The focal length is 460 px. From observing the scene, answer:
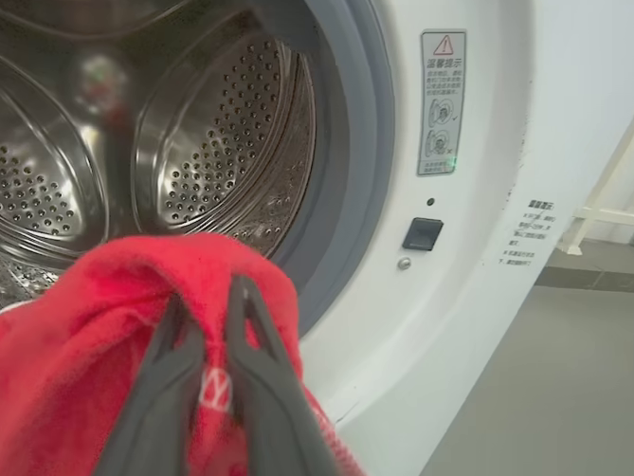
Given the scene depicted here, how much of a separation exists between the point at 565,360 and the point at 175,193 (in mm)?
1059

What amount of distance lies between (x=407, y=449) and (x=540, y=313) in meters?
1.138

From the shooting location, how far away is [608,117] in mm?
306

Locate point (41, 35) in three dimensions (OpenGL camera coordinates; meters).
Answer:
(-0.304, 0.229, -0.465)

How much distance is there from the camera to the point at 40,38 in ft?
1.531

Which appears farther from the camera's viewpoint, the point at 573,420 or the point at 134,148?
the point at 573,420

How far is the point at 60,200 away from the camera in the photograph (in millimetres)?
558

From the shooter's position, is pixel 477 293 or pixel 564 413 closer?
pixel 477 293

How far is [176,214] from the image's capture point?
23.13 inches

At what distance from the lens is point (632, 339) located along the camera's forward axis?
1.426m

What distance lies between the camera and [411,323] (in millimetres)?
351

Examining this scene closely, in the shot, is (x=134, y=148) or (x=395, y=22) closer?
(x=395, y=22)

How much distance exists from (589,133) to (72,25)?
48.8 cm

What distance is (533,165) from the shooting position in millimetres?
301

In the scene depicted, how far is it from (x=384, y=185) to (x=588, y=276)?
1.524 metres

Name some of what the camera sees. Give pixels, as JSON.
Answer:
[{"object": "red clothes", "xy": [34, 414]}]

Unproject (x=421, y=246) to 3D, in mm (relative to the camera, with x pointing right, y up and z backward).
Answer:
(66, -6, -323)

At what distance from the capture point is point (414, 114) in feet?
0.900
